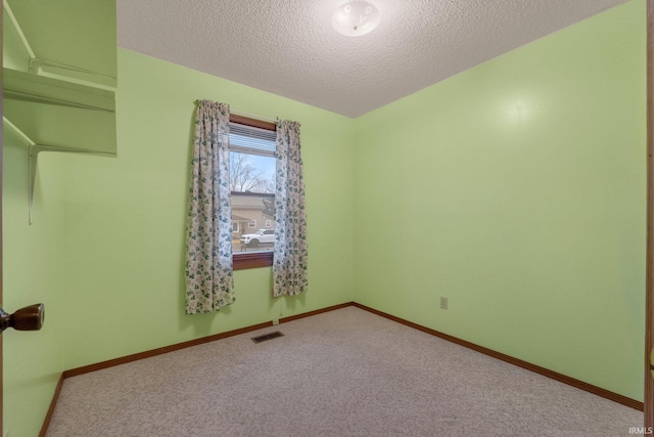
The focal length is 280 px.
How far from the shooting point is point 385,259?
3.41m

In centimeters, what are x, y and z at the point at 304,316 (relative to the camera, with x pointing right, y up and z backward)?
(-28, -118, -339)

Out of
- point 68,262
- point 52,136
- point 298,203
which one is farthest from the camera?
point 298,203

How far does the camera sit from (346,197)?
3.81 metres

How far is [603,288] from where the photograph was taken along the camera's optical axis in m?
1.90

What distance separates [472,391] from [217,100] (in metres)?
3.24

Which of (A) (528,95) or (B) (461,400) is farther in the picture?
(A) (528,95)

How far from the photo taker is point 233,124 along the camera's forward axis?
2.88 meters

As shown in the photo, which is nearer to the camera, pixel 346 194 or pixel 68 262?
pixel 68 262

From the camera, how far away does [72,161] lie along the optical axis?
6.95 ft

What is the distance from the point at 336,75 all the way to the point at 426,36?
878 mm

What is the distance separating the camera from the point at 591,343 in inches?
76.5

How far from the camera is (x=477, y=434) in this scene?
5.20 ft

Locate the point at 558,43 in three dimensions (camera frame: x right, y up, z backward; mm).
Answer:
(1718, 1297, -2096)

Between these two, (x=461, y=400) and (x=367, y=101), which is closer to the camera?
(x=461, y=400)

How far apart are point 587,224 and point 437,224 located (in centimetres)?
113

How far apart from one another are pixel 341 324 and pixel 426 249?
1.26 m

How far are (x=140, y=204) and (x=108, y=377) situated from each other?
133 centimetres

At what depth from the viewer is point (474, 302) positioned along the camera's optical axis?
8.41 feet

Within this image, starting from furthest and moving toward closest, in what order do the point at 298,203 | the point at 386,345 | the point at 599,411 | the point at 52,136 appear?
1. the point at 298,203
2. the point at 386,345
3. the point at 599,411
4. the point at 52,136

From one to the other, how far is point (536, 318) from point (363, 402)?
149 centimetres

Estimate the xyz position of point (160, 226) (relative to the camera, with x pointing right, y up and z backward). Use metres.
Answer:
(-1.46, -0.07, -2.48)

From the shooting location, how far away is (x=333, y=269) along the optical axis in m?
3.68
